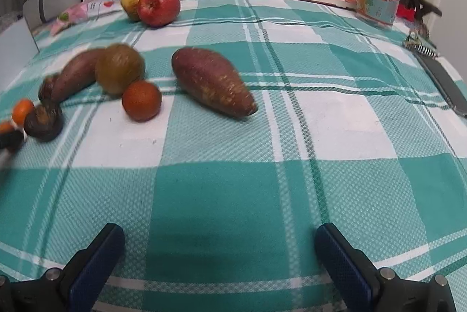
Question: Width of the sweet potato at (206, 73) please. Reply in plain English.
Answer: 3.7 cm, roughly.

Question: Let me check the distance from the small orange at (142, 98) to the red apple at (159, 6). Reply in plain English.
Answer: About 21.3 cm apart.

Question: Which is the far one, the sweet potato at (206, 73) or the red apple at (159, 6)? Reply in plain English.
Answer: That's the red apple.

